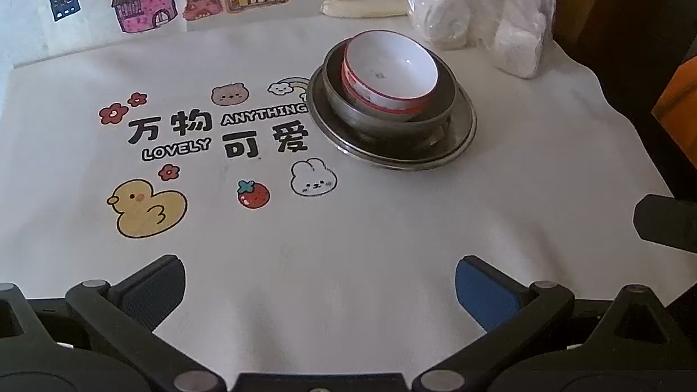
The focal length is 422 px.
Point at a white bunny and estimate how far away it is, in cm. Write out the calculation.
Pixel: (313, 178)
Edge pixels: (291, 177), (337, 177)
Size in pixels = 337 - 291 = 46 px
True size: about 4.2 cm
Distance = focal length * true size / size in pixels = 422 * 4.2 / 46 = 38.5 cm
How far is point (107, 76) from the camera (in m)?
0.453
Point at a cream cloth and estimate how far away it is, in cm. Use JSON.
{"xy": [372, 222], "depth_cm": 35.9}
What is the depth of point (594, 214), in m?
0.377
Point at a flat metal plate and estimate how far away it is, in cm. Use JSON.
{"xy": [462, 138], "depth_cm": 38.9}
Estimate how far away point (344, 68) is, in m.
0.378
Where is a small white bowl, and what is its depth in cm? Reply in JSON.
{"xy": [390, 78], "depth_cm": 41.0}
